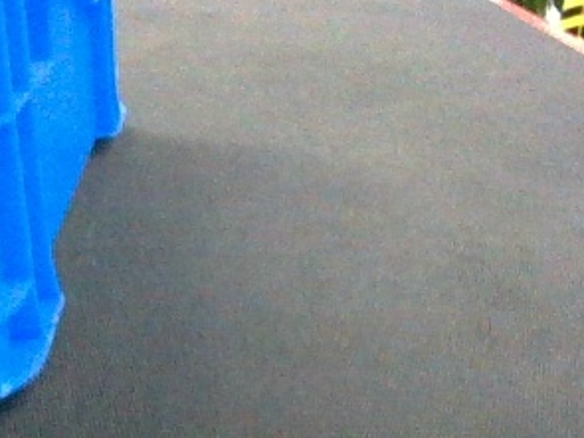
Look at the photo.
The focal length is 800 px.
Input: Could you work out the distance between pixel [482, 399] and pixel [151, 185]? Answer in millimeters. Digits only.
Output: 234
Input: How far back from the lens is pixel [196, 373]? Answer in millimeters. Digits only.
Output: 277
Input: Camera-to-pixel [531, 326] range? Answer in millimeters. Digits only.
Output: 320
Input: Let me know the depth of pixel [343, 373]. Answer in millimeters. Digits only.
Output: 283
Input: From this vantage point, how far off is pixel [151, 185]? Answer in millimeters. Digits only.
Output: 440
